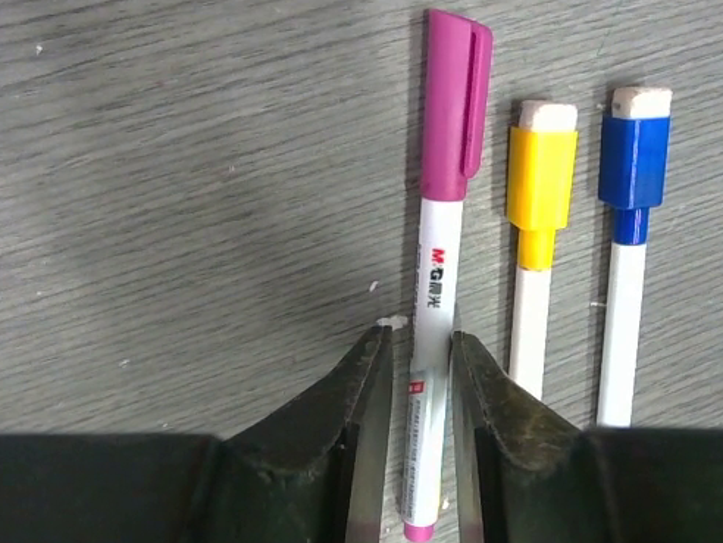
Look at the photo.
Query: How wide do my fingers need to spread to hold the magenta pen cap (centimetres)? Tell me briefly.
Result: roughly 1.4cm
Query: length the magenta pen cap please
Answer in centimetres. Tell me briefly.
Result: close to 4.0cm
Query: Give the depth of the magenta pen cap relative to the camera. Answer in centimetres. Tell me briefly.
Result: It's 12.3cm away.
